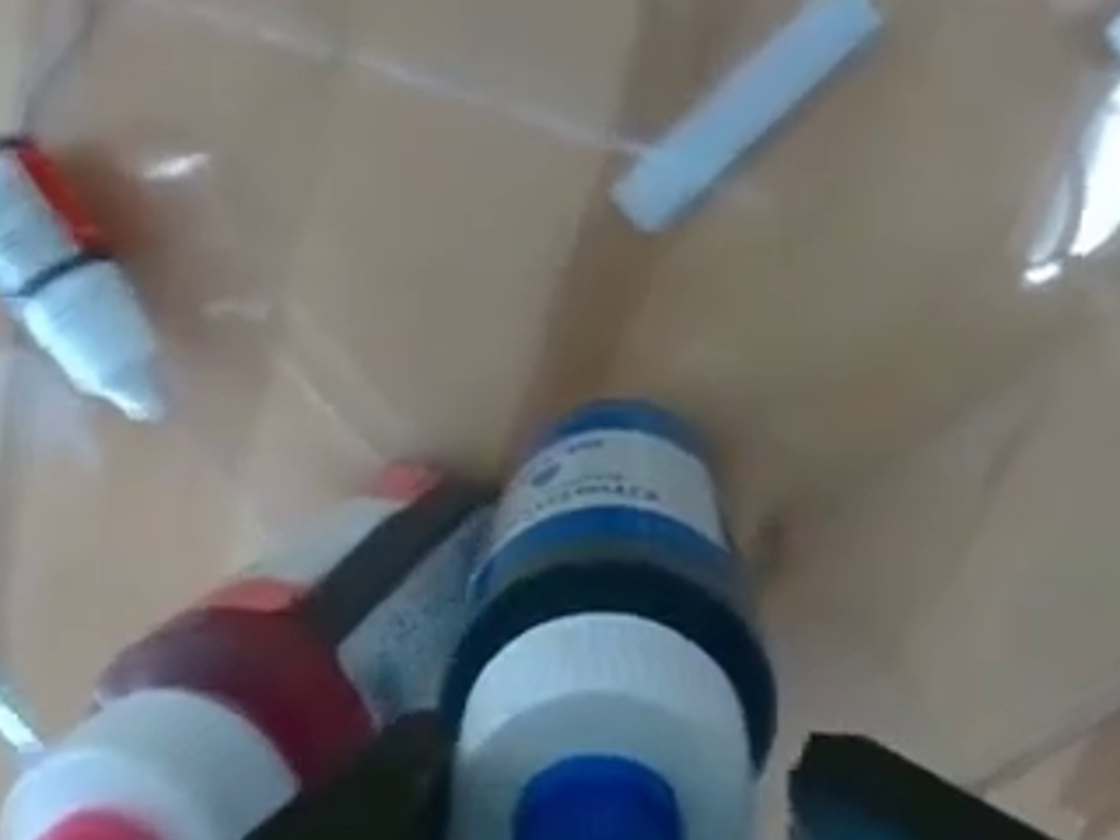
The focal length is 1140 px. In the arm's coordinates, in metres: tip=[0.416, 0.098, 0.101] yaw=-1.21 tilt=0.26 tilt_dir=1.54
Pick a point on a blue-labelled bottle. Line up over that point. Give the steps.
Blue-labelled bottle: at (610, 698)
Where the gripper would land: (636, 769)
Gap right in the picture ≈ 0.000 m
Gap up in the picture ≈ 0.013 m
Picture right, in the arm's axes = (cos(yaw), sin(yaw)) = (cos(-1.21), sin(-1.21)) = (0.353, -0.936)
Picture up, in the arm's axes = (-sin(yaw), cos(yaw)) = (0.936, 0.353)
Move = gap right × picture right + gap up × picture up = 0.000 × (0.353, -0.936) + 0.013 × (0.936, 0.353) = (0.012, 0.005) m
Target = tip + move = (0.416, 0.098) + (0.012, 0.005) = (0.428, 0.103) m
Length of the move = √(0.012² + 0.005²) = 0.013 m
Lined up already (within 0.02 m)? 0.013 < 0.02, so yes
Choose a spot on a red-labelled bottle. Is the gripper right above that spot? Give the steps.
Red-labelled bottle: at (246, 701)
Where the gripper would land: (636, 769)
Gap right in the picture ≈ -0.039 m
Gap up in the picture ≈ 0.005 m
Picture right, in the arm's axes = (cos(yaw), sin(yaw)) = (cos(-1.21), sin(-1.21)) = (0.353, -0.936)
Picture up, in the arm's axes = (-sin(yaw), cos(yaw)) = (0.936, 0.353)
Move = gap right × picture right + gap up × picture up = -0.039 × (0.353, -0.936) + 0.005 × (0.936, 0.353) = (-0.009, 0.038) m
Target = tip + move = (0.416, 0.098) + (-0.009, 0.038) = (0.407, 0.136) m
Length of the move = √((-0.009)² + 0.038²) = 0.039 m
Lined up (within 0.02 m)? 0.039 ≥ 0.02, so no
